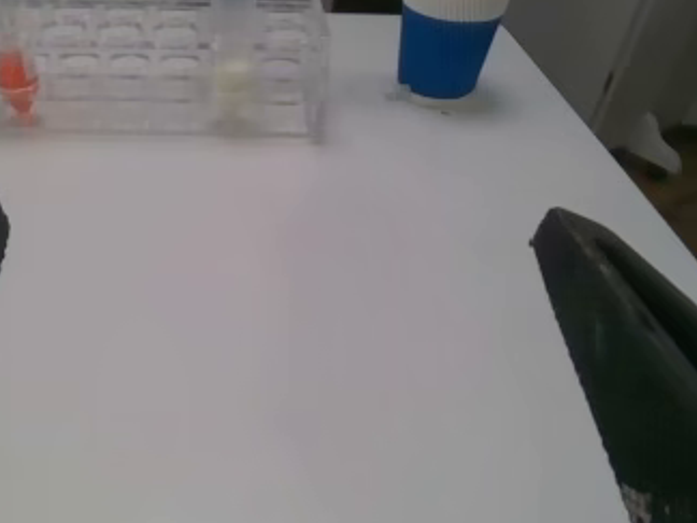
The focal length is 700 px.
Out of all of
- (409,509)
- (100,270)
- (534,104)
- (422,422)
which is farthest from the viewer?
(534,104)

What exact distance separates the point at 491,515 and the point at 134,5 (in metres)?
0.391

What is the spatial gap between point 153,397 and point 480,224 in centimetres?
22.4

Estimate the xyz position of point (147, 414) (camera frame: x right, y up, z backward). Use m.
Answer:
(-0.087, -0.066, -0.292)

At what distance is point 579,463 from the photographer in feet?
1.018

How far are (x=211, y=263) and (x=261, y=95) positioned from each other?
0.153 m

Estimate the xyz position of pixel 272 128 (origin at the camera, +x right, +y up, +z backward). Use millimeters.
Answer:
(-54, 93, -484)

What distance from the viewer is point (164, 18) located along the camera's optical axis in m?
0.476

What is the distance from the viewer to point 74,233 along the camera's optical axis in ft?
1.226

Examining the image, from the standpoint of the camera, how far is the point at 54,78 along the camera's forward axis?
0.444m

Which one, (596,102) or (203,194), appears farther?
(596,102)

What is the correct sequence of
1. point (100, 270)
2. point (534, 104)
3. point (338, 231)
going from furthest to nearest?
1. point (534, 104)
2. point (338, 231)
3. point (100, 270)

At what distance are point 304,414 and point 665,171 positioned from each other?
5.795 feet

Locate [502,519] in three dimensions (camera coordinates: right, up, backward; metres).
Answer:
(0.057, -0.099, -0.284)

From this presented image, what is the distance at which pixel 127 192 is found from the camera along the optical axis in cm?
40.9

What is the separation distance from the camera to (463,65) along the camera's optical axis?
0.525m

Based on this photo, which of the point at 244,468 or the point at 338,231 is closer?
the point at 244,468

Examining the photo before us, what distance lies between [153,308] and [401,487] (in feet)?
0.472

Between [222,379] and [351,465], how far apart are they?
0.225 ft

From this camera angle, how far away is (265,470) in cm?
28.1

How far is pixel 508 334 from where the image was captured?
1.188 feet

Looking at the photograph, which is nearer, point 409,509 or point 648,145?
point 409,509

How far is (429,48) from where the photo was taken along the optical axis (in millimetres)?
515
